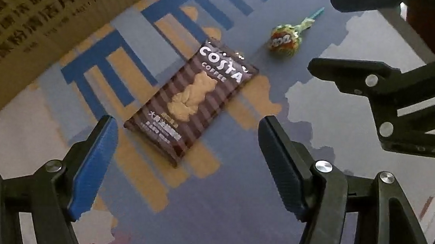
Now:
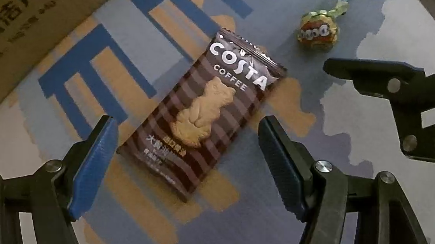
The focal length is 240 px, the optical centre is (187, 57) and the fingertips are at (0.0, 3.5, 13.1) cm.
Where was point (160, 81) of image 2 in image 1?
[161, 74]
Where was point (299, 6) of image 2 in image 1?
[272, 22]
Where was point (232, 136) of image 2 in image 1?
[214, 115]
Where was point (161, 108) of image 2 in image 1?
[161, 92]
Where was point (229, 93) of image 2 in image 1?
[212, 83]
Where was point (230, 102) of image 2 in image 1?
[213, 89]
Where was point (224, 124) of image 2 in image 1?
[208, 106]
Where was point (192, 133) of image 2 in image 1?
[183, 111]
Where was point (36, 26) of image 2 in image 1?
[67, 25]
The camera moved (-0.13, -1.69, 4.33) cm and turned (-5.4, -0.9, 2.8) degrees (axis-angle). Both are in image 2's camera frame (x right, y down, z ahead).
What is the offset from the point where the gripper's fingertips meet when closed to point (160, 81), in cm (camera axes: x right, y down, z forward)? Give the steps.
Match in image 1: (161, 74)
Lens distortion: small
With the camera's turn undone = (161, 74) rotated by (5.4, 0.9, -2.8) degrees = (165, 53)
Disparity in y = 53 - 81 = -28 px
Pixels from centre = 53 - 57 = -4 px
Depth = (focal length * move down - pixels from centre * move ahead) / disparity = (240 * (-1.69) - (-4) * 4.33) / (-28) = (-405.6 - (-17.32)) / (-28) = -388.28 / (-28) = 13.9 cm
Right of the camera = (x - centre x) * depth / focal length = (160 - 187) * 13.9 / 240 = -1.6 cm
Down from the camera = (y - centre y) * depth / focal length = (81 - 57) * 13.9 / 240 = 1.4 cm
Offset = (right, down, depth) - fingertips = (-1.6, 1.4, 13.9) - (0.0, 3.5, 13.1) = (-1.6, -2.1, 0.8) cm
Between the fingers? maybe
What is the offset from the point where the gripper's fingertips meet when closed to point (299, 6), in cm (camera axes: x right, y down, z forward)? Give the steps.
Match in image 1: (272, 22)
Lens distortion: too large to triangulate
Depth ~ 14.3 cm
Right of the camera ~ 7.4 cm
Down from the camera ~ -3.4 cm
Offset = (right, down, depth) - fingertips = (7.4, -3.4, 14.3) - (0.0, 3.5, 13.1) = (7.4, -6.9, 1.2) cm
Between the fingers? no
